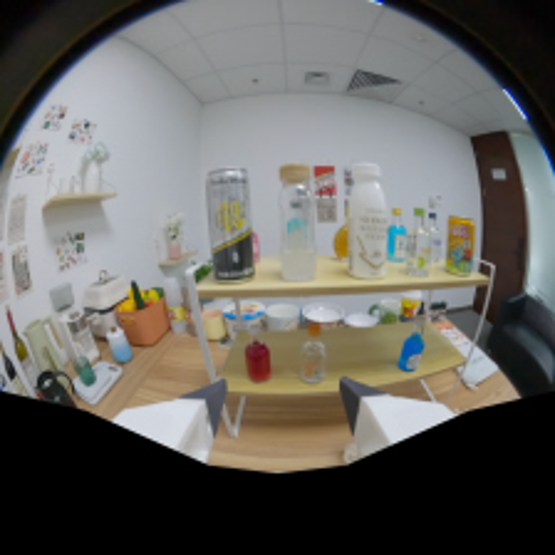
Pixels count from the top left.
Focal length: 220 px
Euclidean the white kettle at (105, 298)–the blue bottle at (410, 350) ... 36.1 inches
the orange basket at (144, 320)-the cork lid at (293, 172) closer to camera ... The cork lid
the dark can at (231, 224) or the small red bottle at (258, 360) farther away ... The small red bottle
